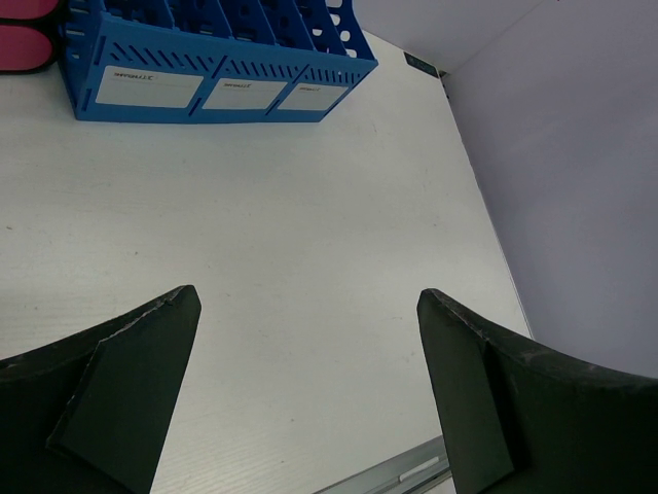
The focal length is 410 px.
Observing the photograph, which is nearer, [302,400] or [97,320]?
[97,320]

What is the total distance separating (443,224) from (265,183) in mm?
344

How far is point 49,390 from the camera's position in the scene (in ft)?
0.231

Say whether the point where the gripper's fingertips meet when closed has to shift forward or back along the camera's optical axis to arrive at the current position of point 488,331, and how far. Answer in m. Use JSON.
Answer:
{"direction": "back", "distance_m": 0.051}

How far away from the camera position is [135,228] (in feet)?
1.225

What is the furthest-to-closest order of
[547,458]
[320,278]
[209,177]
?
[320,278] > [209,177] > [547,458]

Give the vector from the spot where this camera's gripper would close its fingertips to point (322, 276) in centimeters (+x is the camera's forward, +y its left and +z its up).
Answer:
(33.9, -0.7, -1.4)

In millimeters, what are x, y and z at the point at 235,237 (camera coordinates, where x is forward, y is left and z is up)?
(435, 92, 15)

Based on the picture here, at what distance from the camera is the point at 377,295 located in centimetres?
53.4

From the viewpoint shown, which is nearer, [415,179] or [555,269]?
[415,179]

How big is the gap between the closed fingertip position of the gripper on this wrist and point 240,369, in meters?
0.268

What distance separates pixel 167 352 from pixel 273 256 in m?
0.336

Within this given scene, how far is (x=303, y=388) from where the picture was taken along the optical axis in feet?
1.382

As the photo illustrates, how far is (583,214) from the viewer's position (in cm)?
73.1

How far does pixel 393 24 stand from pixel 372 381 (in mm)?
660

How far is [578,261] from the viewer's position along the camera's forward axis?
738mm

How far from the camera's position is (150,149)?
409 millimetres

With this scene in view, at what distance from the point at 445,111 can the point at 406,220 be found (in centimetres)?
34.9

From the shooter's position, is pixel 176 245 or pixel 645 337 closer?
pixel 176 245

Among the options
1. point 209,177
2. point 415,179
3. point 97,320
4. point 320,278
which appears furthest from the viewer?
point 415,179

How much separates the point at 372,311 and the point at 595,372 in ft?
1.480

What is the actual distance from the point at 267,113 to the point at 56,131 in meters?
0.230

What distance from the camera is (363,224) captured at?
56.5cm

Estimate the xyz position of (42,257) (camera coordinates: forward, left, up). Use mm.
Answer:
(321, 224, -5)

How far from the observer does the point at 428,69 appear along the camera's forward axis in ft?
2.833

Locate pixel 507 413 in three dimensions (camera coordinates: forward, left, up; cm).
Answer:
(7.8, -3.6, -3.2)

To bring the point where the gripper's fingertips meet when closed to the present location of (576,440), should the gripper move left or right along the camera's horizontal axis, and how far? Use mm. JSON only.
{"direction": "right", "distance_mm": 42}
